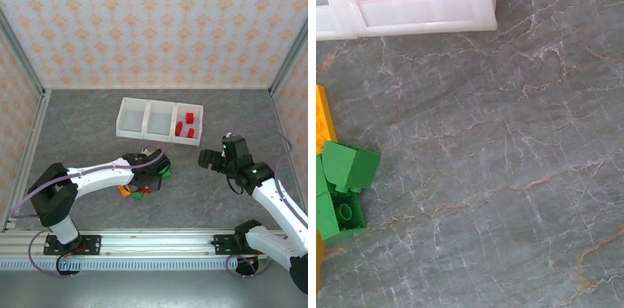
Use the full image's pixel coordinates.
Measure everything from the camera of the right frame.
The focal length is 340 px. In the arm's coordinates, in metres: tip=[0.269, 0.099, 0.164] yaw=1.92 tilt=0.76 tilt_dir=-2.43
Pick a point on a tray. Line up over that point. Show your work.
Tray: at (426, 13)
Where the gripper would land: (564, 220)
Error right in the image ≈ -0.086 m
Error up in the image ≈ 0.146 m
Image right, in the arm's axes = (cos(yaw), sin(yaw)) = (cos(1.92), sin(1.92)) = (-0.342, 0.940)
Image up, in the arm's axes = (-sin(yaw), cos(yaw)) = (-0.940, -0.342)
Move = error right · image right + error up · image up = -0.086 · (-0.342, 0.940) + 0.146 · (-0.940, -0.342) = (-0.108, -0.131) m
New position = tip + move = (0.269, 0.099) + (-0.108, -0.131) = (0.161, -0.032) m
Length of the move = √((-0.108)² + (-0.131)²) = 0.170 m
Already lined up (within 0.02 m)? 0.170 ≥ 0.02, so no
